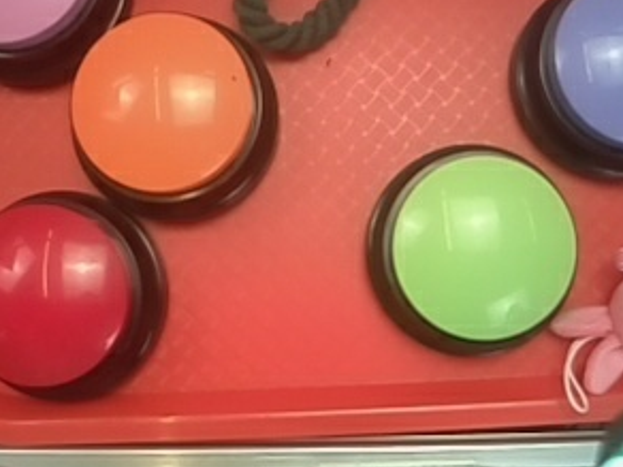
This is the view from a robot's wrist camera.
Input: Is the orange button at (169, 107) less than 490 mm away from where the picture was taken?
Output: Yep.
Input: At which pixel can you see the green button, and how far away, in mm?
Output: (483, 246), 267 mm
Input: Range to the red tray at (331, 387)? Answer in a sentence.
Output: The depth of the red tray at (331, 387) is 291 mm.
Input: The spot at pixel (75, 242) — depth? Answer in a sentence.
Output: The spot at pixel (75, 242) appears at a camera distance of 272 mm.
